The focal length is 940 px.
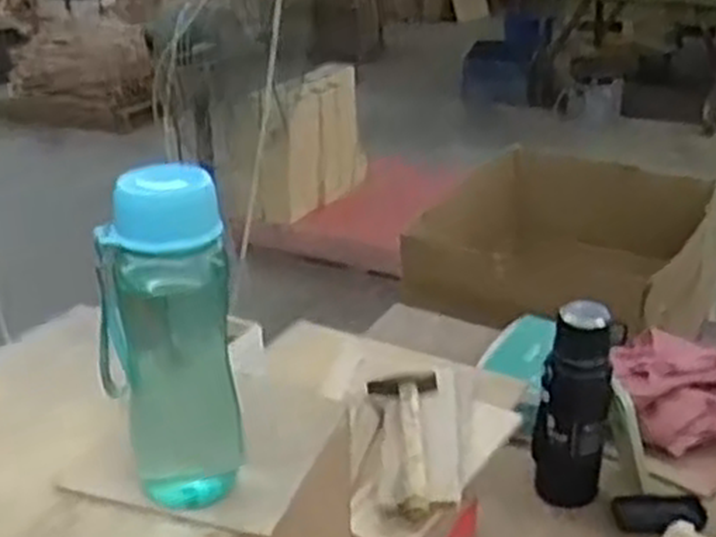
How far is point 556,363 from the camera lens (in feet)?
3.744

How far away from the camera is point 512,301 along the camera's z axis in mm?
1617

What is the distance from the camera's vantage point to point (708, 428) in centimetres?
126.2

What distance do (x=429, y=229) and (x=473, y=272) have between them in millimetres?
151

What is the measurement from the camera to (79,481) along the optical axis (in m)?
0.690

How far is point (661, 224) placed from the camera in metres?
1.886

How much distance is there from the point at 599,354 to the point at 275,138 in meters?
1.157

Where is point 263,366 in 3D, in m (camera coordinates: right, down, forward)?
(-0.090, 0.094, 0.903)

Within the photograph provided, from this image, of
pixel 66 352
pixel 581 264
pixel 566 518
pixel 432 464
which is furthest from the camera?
pixel 581 264

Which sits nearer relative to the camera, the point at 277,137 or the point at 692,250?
the point at 692,250

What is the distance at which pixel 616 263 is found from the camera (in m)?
1.588

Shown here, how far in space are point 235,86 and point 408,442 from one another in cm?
117.7

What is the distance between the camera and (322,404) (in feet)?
2.596

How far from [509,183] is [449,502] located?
4.169 feet

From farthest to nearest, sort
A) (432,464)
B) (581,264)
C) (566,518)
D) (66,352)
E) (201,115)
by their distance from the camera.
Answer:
1. (201,115)
2. (581,264)
3. (566,518)
4. (432,464)
5. (66,352)

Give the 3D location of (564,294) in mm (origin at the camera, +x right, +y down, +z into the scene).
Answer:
(344, 43, 1588)

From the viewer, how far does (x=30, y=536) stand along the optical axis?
2.081 feet

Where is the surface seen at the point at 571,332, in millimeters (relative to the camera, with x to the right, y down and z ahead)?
(252, 75, 1127)

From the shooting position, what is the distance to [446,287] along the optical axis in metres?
1.695

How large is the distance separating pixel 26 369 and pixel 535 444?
66.8cm

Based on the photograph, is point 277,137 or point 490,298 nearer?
point 490,298

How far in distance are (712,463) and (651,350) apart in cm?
19.2

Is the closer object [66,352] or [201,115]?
[66,352]
